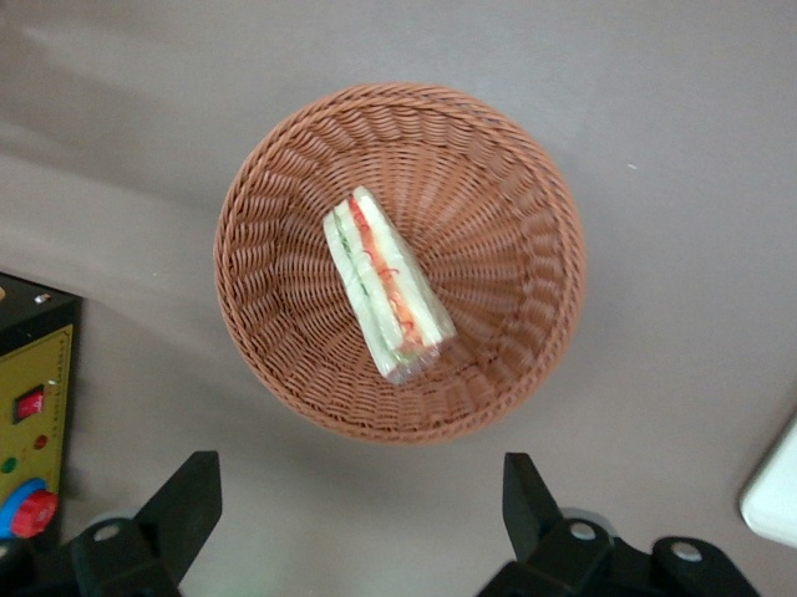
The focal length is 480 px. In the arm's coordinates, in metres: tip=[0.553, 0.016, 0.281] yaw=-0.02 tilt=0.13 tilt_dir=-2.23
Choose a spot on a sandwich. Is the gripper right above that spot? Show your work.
Sandwich: pixel (386, 287)
Where the gripper would land: (402, 314)
Offset right in the picture: about -0.011 m
Offset up in the picture: about 0.015 m
Picture right, in the arm's axes = (cos(yaw), sin(yaw)) = (cos(-0.02), sin(-0.02)) = (1.000, -0.020)
Picture up, in the arm's axes = (-sin(yaw), cos(yaw)) = (0.020, 1.000)
Move = offset right * picture right + offset up * picture up = -0.011 * (1.000, -0.020) + 0.015 * (0.020, 1.000) = (-0.011, 0.015) m
Goal = tip + move = (0.553, 0.016) + (-0.011, 0.015) = (0.542, 0.031) m
Length of the move = sqrt((-0.011)^2 + 0.015^2) = 0.019 m
Lined up (within 0.02 m)? 0.019 < 0.02, so yes
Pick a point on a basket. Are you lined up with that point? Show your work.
Basket: pixel (522, 250)
Where the gripper would land: (402, 314)
Offset right in the picture: about 0.095 m
Offset up in the picture: about 0.028 m
Picture right, in the arm's axes = (cos(yaw), sin(yaw)) = (cos(-0.02), sin(-0.02)) = (1.000, -0.020)
Picture up, in the arm's axes = (-sin(yaw), cos(yaw)) = (0.020, 1.000)
Move = offset right * picture right + offset up * picture up = 0.095 * (1.000, -0.020) + 0.028 * (0.020, 1.000) = (0.096, 0.026) m
Goal = tip + move = (0.553, 0.016) + (0.096, 0.026) = (0.649, 0.042) m
Length of the move = sqrt(0.096^2 + 0.026^2) = 0.099 m
Lined up (within 0.02 m)? 0.099 >= 0.02, so no
